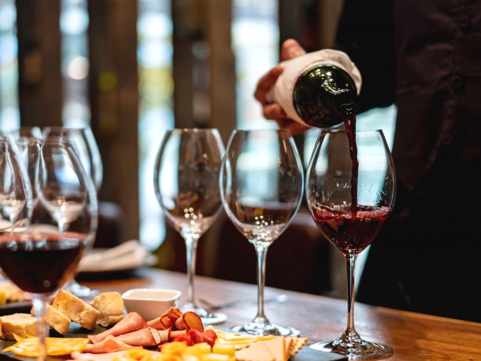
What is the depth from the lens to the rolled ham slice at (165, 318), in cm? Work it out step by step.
Edge pixels: (147, 326), (182, 313)
True size parallel to the image plane ≈ 5.0 cm
Size in the image = √((182 - 147)² + (326 - 313)²) = 37 px
Focal length ≈ 750 px
Depth = focal length × true size / size in the image = 750 × 5.0 / 37 = 101.4 cm
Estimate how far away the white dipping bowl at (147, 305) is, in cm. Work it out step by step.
Edge pixels: (121, 297), (179, 298)
True size parallel to the image plane ≈ 8.6 cm
Size in the image = √((179 - 121)² + (298 - 297)²) = 58 px
Depth = focal length × true size / size in the image = 750 × 8.6 / 58 = 111.2 cm
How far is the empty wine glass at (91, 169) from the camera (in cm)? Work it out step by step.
Edge pixels: (67, 127), (94, 296)
True size parallel to the image plane ≈ 39.4 cm
Size in the image = √((94 - 67)² + (296 - 127)²) = 171 px
Depth = focal length × true size / size in the image = 750 × 39.4 / 171 = 172.8 cm
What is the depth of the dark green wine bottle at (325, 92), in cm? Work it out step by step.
Edge pixels: (292, 96), (358, 96)
True size parallel to the image plane ≈ 11.2 cm
Size in the image = 358 - 292 = 66 px
Depth = focal length × true size / size in the image = 750 × 11.2 / 66 = 127.3 cm
